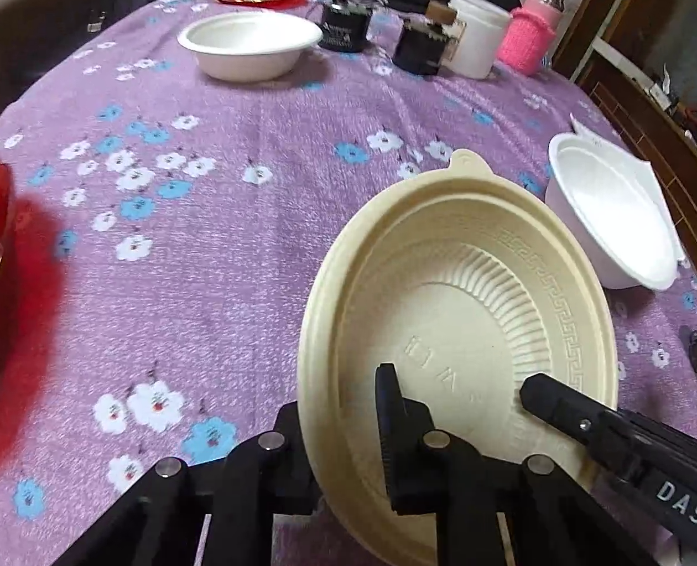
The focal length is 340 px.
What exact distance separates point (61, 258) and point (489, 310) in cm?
23.5

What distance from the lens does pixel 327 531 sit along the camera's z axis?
0.113 meters

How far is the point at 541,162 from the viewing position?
0.288m

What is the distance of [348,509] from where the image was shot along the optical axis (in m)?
0.072

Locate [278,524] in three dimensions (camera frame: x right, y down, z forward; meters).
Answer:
(-0.029, 0.098, 0.111)

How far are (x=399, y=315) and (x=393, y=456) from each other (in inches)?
2.63

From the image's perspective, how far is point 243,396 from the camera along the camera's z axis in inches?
5.39

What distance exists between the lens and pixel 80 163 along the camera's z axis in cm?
18.1

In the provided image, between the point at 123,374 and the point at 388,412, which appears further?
the point at 123,374

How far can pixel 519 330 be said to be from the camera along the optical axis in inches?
5.82

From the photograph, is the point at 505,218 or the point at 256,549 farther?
the point at 505,218

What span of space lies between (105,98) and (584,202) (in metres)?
0.462

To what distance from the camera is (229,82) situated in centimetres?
25.4

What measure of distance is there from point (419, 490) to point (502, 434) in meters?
0.092

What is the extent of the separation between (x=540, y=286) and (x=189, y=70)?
1.133ft

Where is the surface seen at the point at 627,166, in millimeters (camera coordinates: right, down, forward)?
(394, -166, 339)

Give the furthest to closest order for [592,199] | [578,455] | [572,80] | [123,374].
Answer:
1. [572,80]
2. [592,199]
3. [123,374]
4. [578,455]

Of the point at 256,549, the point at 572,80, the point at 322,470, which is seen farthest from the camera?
the point at 572,80

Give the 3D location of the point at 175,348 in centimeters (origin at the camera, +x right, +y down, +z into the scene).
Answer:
(-8.0, 3.0, 14.0)

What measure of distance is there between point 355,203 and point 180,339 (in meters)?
0.128

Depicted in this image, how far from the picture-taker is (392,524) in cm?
7.6

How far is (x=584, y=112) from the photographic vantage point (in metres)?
0.435
